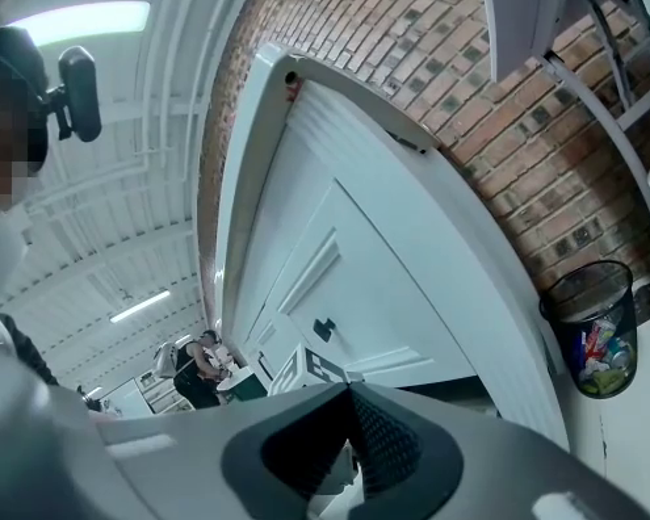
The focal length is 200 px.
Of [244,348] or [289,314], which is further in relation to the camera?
[244,348]

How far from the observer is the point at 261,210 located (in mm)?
290

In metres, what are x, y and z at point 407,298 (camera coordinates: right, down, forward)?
(0.072, 0.033, 0.161)

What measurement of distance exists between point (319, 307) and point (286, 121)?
0.745 ft

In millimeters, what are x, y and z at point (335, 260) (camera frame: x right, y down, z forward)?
(11, 1, 211)

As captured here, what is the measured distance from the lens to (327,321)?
0.863 feet

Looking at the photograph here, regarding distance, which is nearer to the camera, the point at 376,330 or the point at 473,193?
the point at 376,330

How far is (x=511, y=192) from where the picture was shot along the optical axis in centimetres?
38.2

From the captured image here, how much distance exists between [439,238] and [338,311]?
153 mm

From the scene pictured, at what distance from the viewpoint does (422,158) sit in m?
0.45

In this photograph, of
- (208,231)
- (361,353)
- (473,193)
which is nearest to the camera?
(361,353)

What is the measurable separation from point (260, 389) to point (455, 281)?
2706 millimetres

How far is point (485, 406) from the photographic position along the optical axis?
149 mm

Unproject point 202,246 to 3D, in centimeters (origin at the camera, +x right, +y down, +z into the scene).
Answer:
(-172.5, -22.5, 264.3)

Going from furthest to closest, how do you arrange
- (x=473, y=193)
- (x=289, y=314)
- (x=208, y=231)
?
1. (x=208, y=231)
2. (x=473, y=193)
3. (x=289, y=314)

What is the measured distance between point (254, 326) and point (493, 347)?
54.0 cm

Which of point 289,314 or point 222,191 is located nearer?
point 222,191

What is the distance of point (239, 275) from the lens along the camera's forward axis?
1.450ft

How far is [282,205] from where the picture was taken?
248 millimetres

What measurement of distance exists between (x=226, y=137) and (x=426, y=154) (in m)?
1.42

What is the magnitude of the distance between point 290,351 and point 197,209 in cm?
256.1

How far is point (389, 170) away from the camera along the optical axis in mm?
138

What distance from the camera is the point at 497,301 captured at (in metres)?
0.11
